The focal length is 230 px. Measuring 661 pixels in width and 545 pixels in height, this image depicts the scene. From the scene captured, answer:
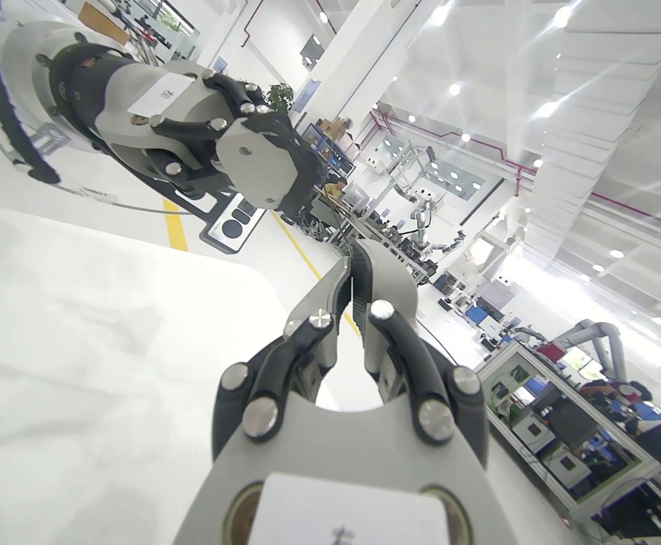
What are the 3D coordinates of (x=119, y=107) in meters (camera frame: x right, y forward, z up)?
(-0.132, 0.132, 0.085)

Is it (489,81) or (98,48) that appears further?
(489,81)

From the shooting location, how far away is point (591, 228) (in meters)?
5.295

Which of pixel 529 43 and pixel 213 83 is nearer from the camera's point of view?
pixel 213 83

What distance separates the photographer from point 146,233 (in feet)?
4.640

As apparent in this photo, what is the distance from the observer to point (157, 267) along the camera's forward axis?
1.223ft

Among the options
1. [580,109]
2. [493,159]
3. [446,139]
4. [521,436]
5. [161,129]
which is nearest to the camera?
[161,129]

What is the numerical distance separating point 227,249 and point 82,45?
0.155 metres

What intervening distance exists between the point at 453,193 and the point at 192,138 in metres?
7.558

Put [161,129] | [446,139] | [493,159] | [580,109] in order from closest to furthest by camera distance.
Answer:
[161,129], [580,109], [493,159], [446,139]

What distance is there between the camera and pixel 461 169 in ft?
22.104

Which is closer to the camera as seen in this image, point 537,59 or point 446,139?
point 537,59

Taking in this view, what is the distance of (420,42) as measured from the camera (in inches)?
201.12

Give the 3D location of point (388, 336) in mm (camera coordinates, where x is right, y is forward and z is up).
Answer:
(13, 79, -28)

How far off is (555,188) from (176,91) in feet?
22.326

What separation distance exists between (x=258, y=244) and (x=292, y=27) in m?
6.885

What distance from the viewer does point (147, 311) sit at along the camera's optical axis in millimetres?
302

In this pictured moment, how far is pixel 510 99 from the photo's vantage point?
15.261 feet

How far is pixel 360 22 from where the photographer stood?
441.8cm

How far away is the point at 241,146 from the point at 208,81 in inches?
2.47

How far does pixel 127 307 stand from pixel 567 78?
19.516 feet

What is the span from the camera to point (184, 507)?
0.192 m

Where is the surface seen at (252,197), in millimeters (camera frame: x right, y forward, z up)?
(-64, 149, 37)
